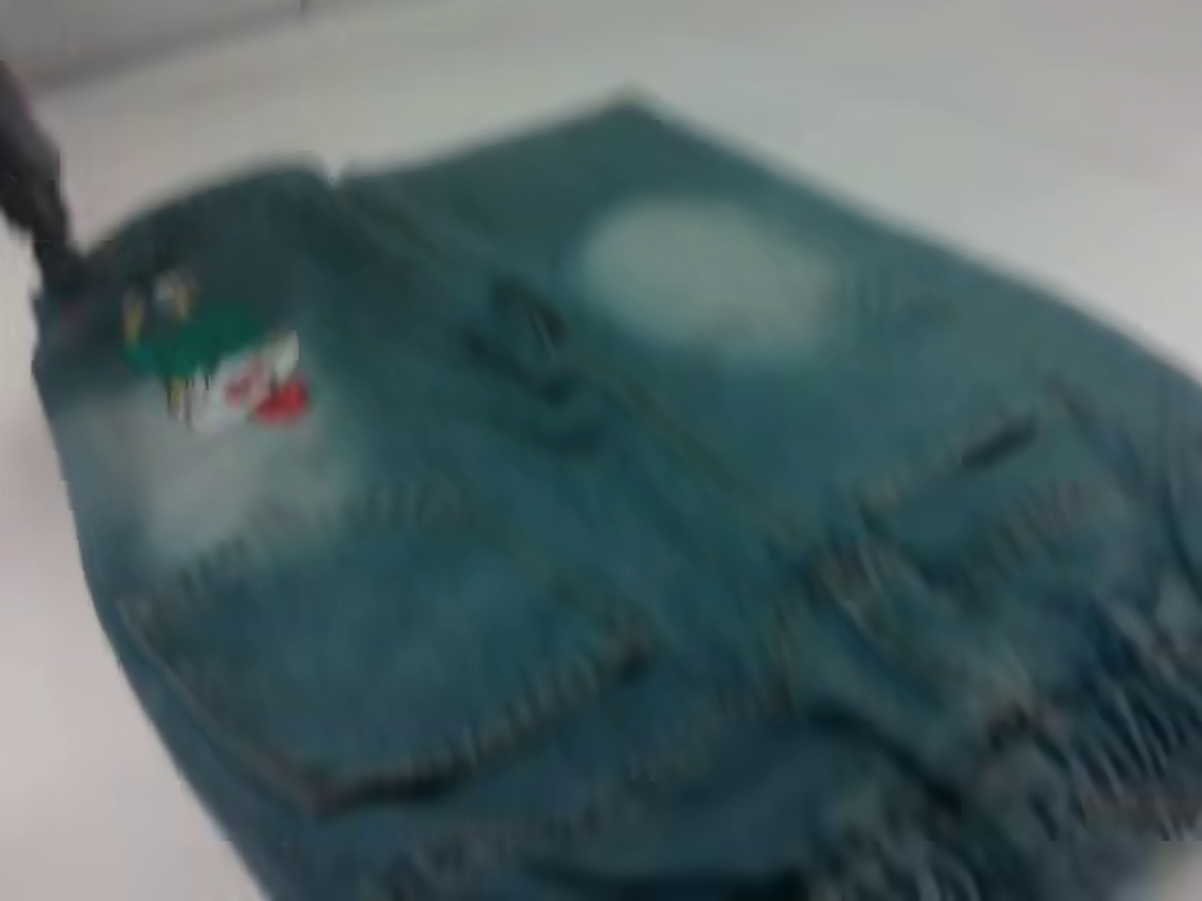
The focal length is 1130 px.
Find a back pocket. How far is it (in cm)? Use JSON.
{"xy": [385, 646], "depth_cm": 35.8}
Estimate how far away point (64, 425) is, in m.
0.459
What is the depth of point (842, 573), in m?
0.355
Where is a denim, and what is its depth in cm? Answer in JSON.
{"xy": [586, 515], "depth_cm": 39.7}
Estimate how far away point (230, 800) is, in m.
0.317
